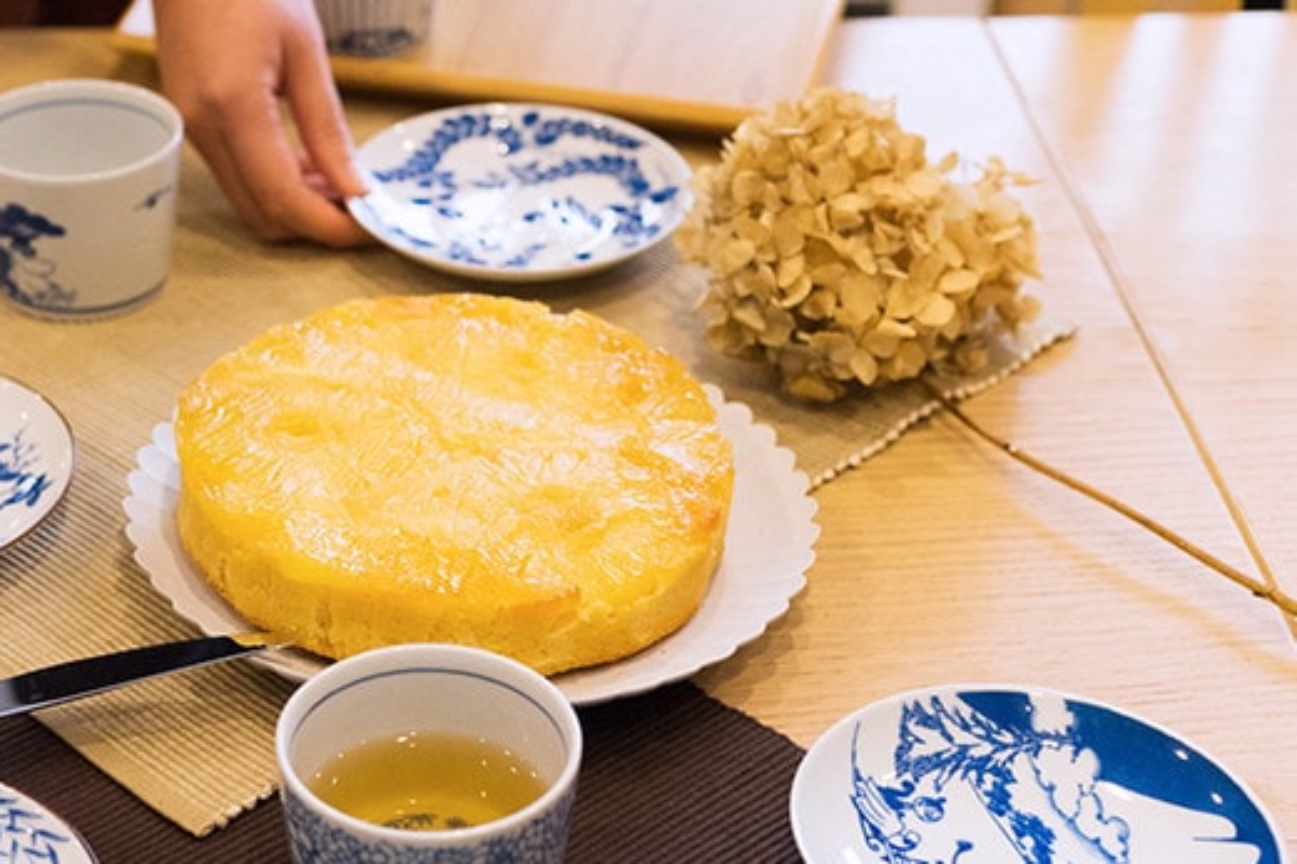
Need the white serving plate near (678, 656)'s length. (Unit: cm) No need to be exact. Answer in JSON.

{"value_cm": 19}

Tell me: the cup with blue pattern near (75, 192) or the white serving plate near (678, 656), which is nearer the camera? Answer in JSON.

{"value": "white serving plate"}

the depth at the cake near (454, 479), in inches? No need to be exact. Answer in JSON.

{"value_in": 30}

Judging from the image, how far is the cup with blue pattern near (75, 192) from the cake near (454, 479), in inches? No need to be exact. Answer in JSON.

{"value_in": 8}

